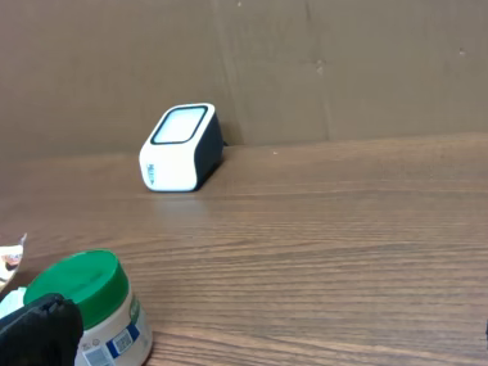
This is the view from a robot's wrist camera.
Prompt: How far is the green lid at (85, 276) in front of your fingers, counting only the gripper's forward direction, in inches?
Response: 6.5 inches

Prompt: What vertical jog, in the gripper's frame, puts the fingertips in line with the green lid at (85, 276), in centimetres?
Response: down: 12.6 centimetres

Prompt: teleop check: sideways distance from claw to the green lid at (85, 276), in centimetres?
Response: left: 14.9 centimetres

